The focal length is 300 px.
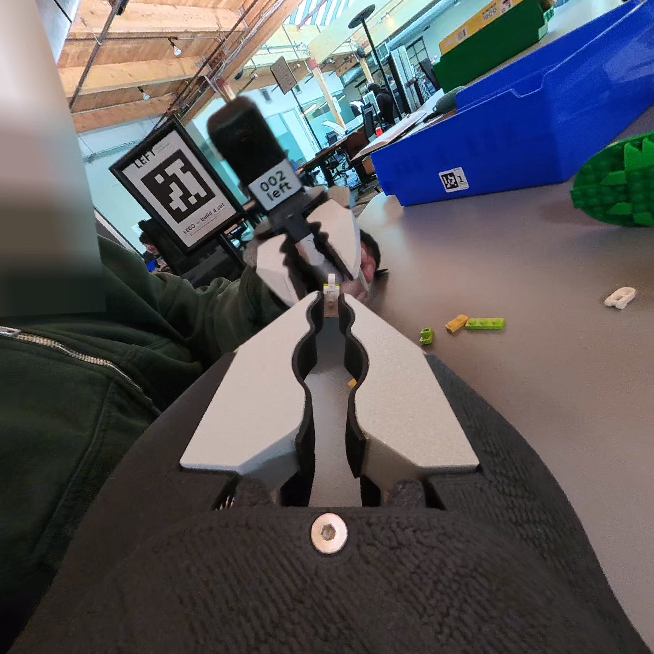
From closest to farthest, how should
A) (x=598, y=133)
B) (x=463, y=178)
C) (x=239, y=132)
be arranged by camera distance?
1. (x=239, y=132)
2. (x=598, y=133)
3. (x=463, y=178)

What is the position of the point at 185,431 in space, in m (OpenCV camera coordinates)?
(-0.033, 0.025, 0.073)

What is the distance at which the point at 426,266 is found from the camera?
32.0cm

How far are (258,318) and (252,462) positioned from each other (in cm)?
31.1

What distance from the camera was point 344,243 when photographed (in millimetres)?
169

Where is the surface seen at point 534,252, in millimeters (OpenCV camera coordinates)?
(169, -61, 244)

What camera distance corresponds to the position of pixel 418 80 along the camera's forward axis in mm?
1531

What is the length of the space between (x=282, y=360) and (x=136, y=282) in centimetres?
34.2

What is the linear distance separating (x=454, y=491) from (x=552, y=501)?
18 mm

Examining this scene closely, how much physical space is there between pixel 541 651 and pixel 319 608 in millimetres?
29

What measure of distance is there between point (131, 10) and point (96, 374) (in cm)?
581.4

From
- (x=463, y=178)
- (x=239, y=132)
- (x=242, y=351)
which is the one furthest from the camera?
(x=463, y=178)

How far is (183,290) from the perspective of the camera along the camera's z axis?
0.403 metres

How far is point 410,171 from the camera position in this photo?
447mm

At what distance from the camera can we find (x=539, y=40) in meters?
0.792

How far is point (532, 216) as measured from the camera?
288 millimetres

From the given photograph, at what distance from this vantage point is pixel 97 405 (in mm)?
257

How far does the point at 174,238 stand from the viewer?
0.967m

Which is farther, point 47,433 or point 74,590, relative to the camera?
point 47,433

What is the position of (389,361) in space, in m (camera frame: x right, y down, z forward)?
(0.019, 0.010, 0.092)

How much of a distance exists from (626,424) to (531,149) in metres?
0.292

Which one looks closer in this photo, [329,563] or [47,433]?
[329,563]

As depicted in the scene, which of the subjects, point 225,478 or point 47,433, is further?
point 47,433
